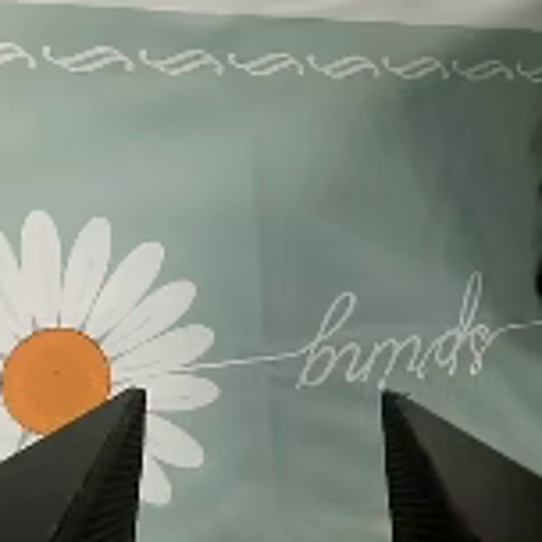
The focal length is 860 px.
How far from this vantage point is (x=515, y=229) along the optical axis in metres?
0.387

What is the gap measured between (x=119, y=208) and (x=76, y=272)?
28 mm

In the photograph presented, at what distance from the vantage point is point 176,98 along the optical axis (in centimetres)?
32.1

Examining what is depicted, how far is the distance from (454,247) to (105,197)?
154 mm

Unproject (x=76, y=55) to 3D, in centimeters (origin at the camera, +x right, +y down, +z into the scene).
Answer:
(-6.9, -7.7, 30.6)

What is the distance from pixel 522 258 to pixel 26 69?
22.7 centimetres

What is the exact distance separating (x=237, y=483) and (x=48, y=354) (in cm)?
8.9

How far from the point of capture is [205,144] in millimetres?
326

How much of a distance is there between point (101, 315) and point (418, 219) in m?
0.142

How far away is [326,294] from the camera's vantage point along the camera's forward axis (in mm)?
347

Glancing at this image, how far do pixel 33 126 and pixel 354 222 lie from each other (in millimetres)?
132

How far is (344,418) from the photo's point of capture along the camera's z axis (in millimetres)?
349

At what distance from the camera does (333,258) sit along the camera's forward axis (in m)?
0.348

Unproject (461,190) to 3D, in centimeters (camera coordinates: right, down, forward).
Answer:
(8.3, -3.5, 37.5)

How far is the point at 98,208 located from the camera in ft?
1.011

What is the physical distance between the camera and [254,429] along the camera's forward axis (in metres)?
0.333

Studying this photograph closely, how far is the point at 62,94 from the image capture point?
304mm

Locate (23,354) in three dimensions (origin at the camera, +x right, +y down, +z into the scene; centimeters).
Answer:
(-8.6, 2.9, 29.6)
